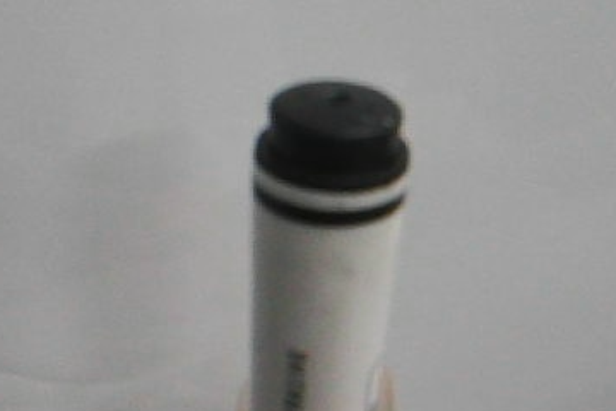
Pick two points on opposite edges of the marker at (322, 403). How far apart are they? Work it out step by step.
Actual span ≈ 1.4 cm
Edges: (250, 399), (373, 407)
Span in the image = √((373 − 250)² + (407 − 399)²) = 123 px
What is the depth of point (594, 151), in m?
0.163
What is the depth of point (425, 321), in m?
0.170
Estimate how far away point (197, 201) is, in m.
0.127
